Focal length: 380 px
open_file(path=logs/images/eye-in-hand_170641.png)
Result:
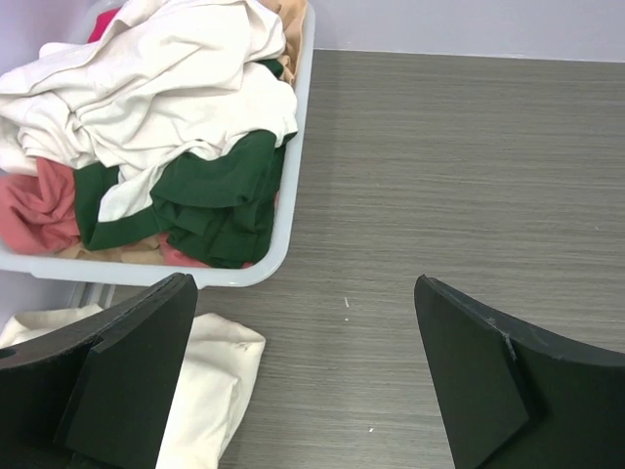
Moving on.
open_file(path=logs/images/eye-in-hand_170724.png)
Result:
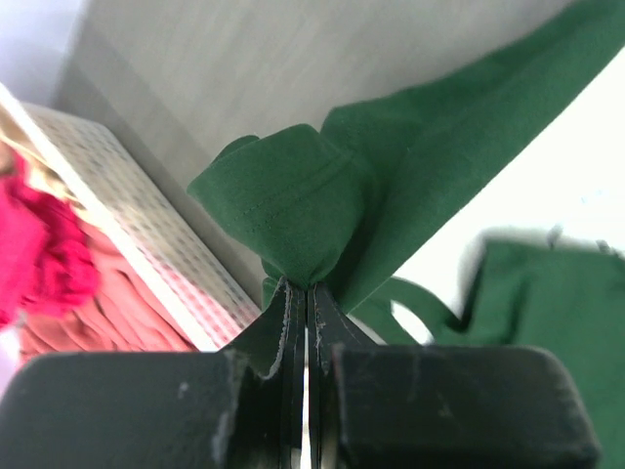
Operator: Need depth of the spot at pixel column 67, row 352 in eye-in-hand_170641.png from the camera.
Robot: 2.9 inches.
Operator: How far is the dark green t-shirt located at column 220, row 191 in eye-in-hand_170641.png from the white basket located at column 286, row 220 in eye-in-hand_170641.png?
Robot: 2.3 inches.
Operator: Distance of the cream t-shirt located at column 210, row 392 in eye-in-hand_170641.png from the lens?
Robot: 12.0 inches.
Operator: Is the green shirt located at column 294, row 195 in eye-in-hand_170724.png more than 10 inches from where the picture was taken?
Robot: No.
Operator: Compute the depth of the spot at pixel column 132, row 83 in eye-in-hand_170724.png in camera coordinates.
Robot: 14.6 inches.
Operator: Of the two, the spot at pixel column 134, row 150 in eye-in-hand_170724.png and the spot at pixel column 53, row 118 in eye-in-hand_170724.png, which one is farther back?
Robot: The spot at pixel column 134, row 150 in eye-in-hand_170724.png.
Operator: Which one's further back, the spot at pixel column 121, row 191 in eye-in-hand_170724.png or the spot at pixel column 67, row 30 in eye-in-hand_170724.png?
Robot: The spot at pixel column 67, row 30 in eye-in-hand_170724.png.
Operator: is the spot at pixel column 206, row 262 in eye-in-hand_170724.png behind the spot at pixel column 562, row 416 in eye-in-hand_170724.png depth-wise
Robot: Yes.
